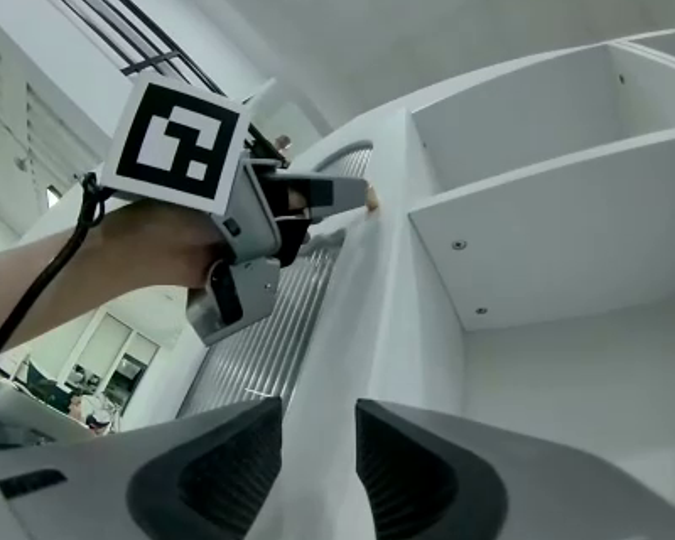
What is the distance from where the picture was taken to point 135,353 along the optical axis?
4.78 meters

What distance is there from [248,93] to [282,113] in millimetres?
606

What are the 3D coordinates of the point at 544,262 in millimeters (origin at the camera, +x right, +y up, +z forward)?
(217, 10, 231)

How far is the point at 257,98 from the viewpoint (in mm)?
3185

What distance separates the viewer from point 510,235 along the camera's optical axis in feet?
0.73

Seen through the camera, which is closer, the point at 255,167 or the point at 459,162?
the point at 255,167

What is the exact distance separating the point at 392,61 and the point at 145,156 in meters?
4.53

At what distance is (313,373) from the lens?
0.528 feet

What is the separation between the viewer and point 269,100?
326.9 centimetres

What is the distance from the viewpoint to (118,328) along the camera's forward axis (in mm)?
4526

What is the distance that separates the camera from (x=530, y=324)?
1.007 feet

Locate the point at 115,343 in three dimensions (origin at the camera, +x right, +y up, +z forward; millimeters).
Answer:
(-4978, -1625, 4399)

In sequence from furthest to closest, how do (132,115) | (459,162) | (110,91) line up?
(110,91) > (459,162) > (132,115)

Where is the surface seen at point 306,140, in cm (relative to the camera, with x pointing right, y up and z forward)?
(-45.7, 200.0, 370.2)

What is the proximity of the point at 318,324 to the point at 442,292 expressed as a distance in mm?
167

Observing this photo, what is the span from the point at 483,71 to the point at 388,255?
1.70 m

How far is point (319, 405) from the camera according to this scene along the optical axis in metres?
0.14

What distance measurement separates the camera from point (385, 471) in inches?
3.28

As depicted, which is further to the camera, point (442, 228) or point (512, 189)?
point (442, 228)

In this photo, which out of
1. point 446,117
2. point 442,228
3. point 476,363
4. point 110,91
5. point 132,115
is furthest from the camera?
point 110,91

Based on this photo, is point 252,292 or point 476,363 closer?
point 252,292

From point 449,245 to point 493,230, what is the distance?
0.149ft

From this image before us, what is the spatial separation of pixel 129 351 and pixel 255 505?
685.6cm
